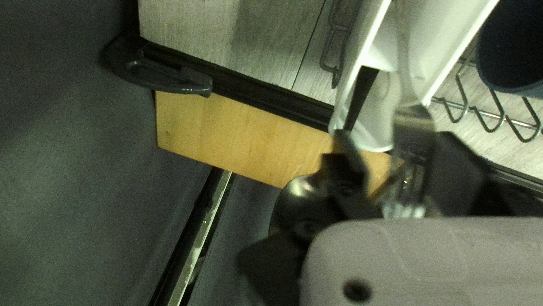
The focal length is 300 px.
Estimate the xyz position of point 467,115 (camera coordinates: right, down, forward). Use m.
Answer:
(0.177, -0.033, 0.274)

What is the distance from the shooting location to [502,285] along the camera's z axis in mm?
64

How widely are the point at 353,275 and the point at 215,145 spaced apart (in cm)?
31.6

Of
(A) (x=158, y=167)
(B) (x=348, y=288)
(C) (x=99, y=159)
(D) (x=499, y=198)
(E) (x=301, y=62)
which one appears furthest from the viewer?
(A) (x=158, y=167)

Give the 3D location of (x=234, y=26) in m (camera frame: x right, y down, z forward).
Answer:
(-0.031, -0.107, 0.258)

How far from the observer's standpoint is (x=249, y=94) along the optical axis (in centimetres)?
29.8

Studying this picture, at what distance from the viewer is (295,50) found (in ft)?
0.861

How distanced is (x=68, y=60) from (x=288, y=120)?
0.200 m

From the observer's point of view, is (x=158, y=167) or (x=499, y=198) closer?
(x=499, y=198)

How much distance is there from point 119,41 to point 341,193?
0.876 feet

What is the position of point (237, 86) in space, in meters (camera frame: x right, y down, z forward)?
(-0.032, -0.064, 0.296)

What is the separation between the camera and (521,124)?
0.266 m

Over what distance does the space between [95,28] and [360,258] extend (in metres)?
0.287

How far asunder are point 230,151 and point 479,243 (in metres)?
0.315

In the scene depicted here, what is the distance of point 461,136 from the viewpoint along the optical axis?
0.952 feet

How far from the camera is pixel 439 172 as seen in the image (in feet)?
0.469

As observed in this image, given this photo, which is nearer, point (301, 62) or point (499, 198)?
point (499, 198)

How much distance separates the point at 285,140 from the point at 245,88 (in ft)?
0.255

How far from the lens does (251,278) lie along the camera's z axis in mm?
90

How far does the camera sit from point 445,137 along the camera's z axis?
0.142 m

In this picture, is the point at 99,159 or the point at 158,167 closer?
the point at 99,159

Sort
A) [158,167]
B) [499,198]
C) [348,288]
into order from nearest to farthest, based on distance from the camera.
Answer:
[348,288], [499,198], [158,167]

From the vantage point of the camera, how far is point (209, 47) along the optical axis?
0.277m
